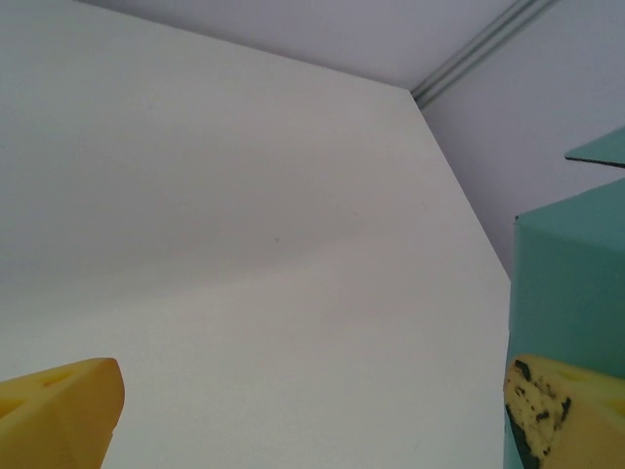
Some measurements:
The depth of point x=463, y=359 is 45.5 centimetres.
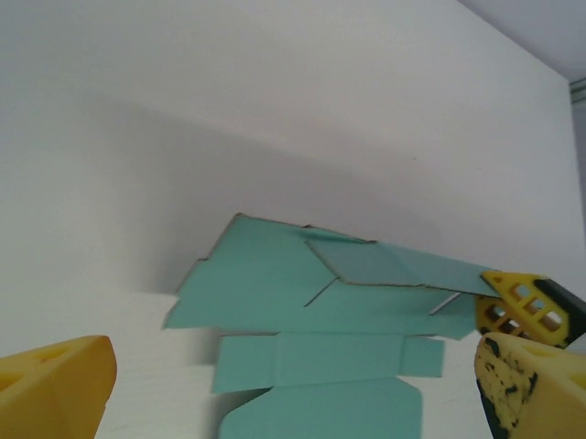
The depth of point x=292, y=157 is 29.9 centimetres.
